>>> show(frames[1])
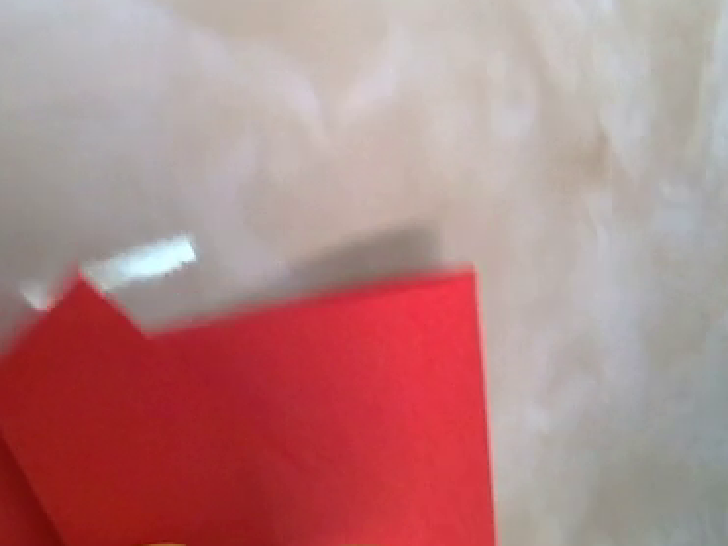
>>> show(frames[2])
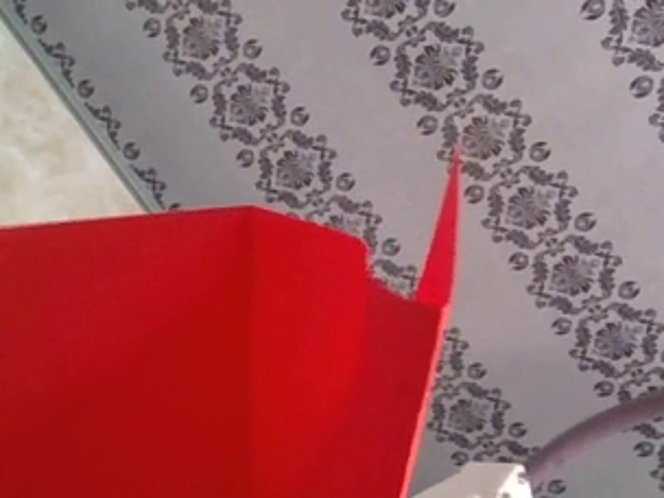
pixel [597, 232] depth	0.606 m
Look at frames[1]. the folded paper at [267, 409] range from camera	0.102 m
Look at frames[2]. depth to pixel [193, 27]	0.651 m
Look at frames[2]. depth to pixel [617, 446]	0.652 m
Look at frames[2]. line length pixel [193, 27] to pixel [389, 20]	0.148 m
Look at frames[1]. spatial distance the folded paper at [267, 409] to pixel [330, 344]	0.013 m
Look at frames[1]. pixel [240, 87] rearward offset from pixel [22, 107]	0.021 m
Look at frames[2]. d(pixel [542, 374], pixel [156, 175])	0.340 m
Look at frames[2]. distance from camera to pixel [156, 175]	0.694 m
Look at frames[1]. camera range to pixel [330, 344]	0.109 m
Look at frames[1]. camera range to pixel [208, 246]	0.097 m
